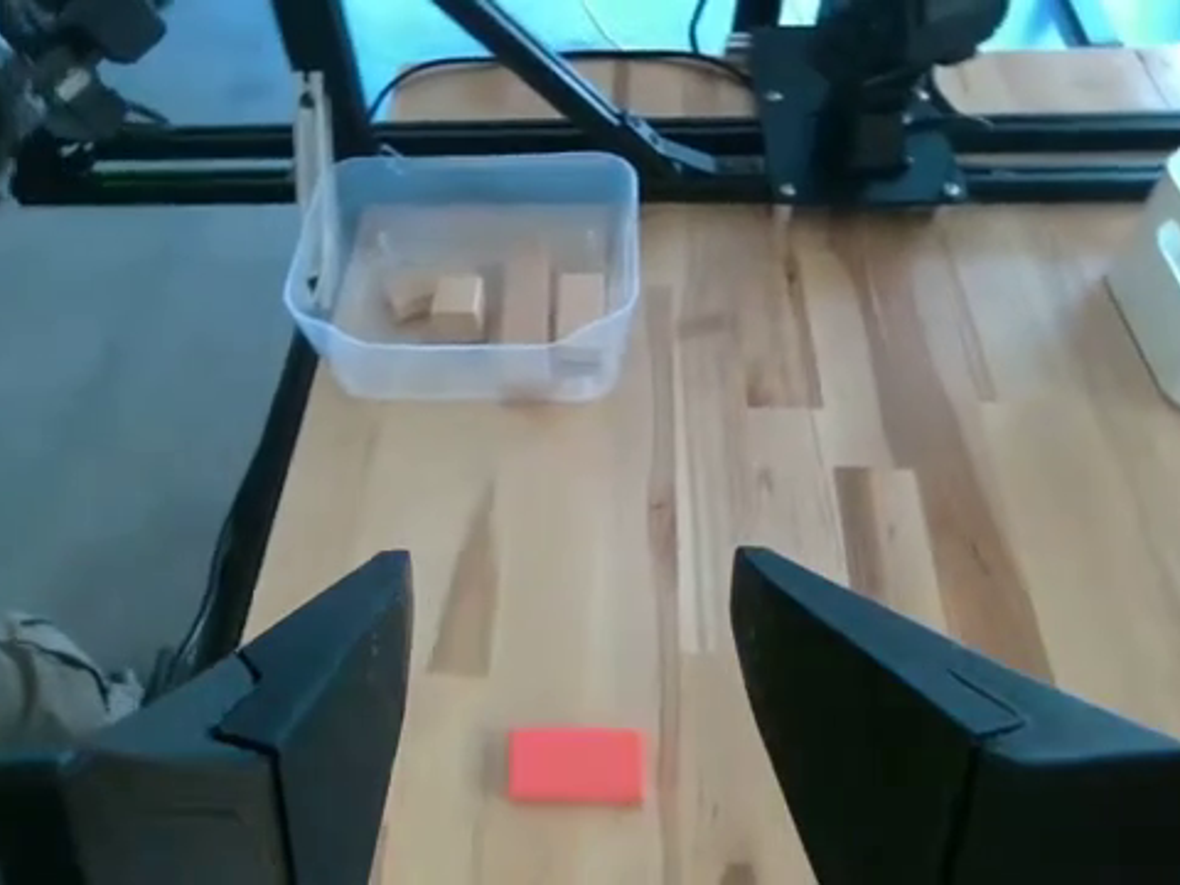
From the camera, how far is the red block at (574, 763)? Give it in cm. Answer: Roughly 36.0 cm.
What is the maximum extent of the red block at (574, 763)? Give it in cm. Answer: Best guess, 6.0 cm.
